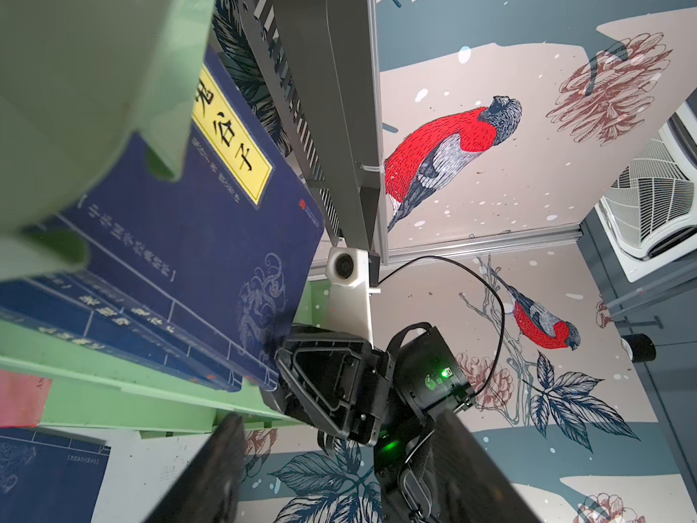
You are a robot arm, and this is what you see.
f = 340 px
If the navy book at column 21, row 480 were pushed toward the right edge of the photo, would it get horizontally farther from the yellow label at column 220, row 124?
(A) no (B) yes
=> A
If someone who confuses left with right were asked to point at the object on the right here, which would they point at, the yellow label at column 220, row 124 or the navy book at column 21, row 480?
(A) the navy book (B) the yellow label
=> A
